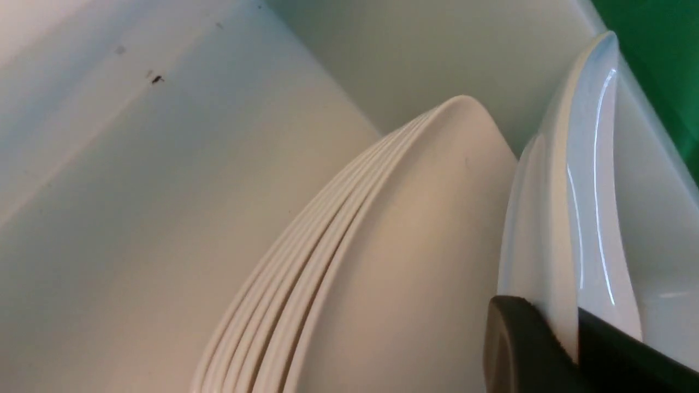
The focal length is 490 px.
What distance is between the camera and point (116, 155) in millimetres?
218

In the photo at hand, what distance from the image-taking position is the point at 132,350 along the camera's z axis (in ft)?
0.66

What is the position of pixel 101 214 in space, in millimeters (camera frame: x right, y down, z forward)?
(-105, 5, 208)

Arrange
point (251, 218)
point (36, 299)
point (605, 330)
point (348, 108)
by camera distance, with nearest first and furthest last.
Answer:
point (605, 330)
point (36, 299)
point (251, 218)
point (348, 108)

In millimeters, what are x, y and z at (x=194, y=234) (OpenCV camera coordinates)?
(-74, 15, 233)

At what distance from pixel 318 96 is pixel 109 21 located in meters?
0.12

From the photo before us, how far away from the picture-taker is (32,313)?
0.598 feet

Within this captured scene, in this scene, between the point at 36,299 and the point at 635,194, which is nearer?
the point at 36,299

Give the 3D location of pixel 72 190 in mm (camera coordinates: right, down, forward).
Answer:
(-114, -5, 202)

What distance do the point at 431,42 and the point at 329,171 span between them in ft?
0.31

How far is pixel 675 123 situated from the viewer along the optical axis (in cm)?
29.5

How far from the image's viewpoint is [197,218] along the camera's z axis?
236 mm

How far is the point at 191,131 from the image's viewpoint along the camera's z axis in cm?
24.7

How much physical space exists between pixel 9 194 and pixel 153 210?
0.06m

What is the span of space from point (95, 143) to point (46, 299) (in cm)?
6.7

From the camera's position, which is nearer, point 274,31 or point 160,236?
point 160,236

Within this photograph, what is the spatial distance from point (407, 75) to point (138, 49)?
146 mm

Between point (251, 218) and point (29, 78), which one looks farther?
point (251, 218)

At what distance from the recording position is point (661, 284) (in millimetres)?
350

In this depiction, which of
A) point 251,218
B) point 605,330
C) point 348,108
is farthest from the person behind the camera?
point 348,108

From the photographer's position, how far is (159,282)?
0.711ft

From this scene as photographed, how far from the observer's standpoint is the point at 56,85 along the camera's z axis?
208 mm

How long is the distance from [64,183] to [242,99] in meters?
0.10
